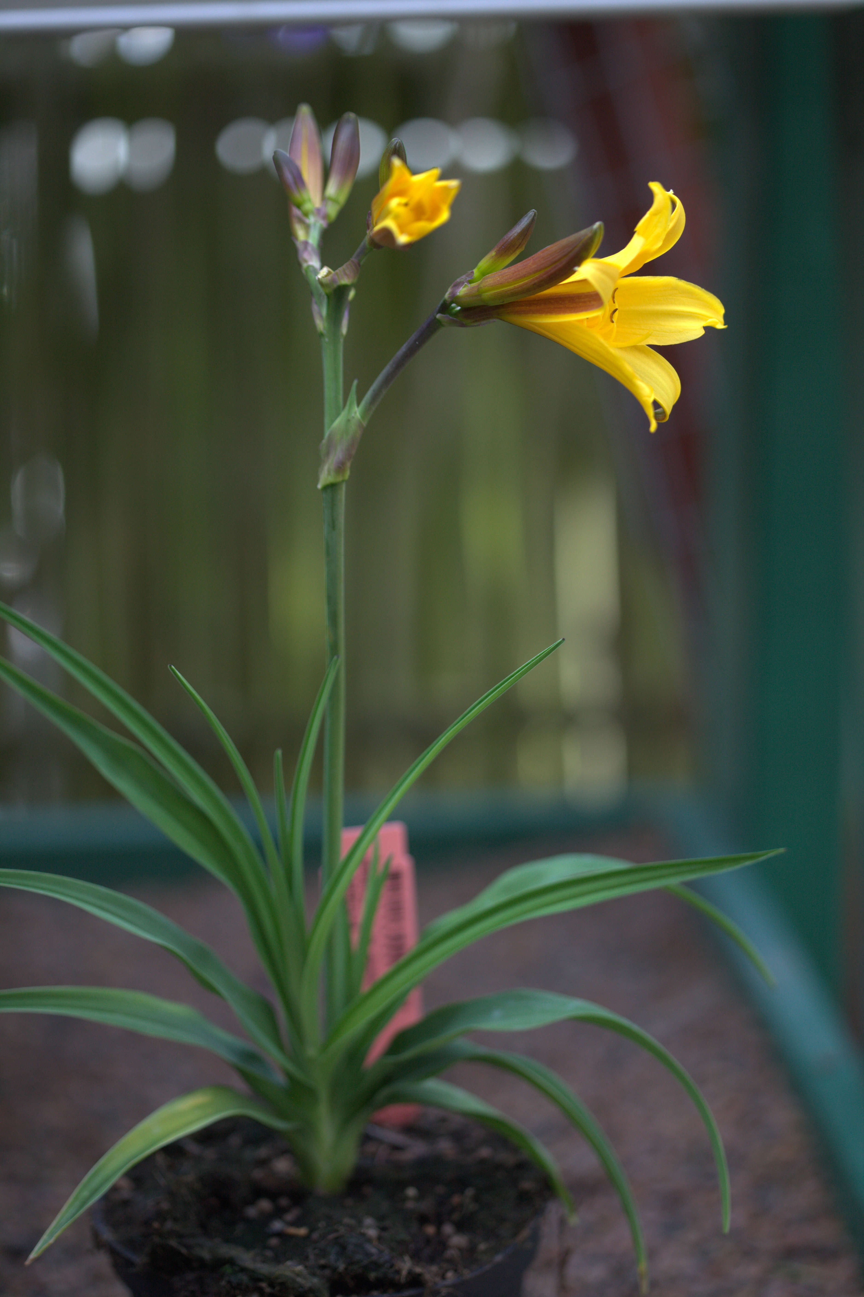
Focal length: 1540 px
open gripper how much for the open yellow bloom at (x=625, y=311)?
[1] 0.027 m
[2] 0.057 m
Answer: 2
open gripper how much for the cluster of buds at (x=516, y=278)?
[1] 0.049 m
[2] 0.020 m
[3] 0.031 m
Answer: 2
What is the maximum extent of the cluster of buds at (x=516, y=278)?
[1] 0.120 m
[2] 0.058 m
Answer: 2
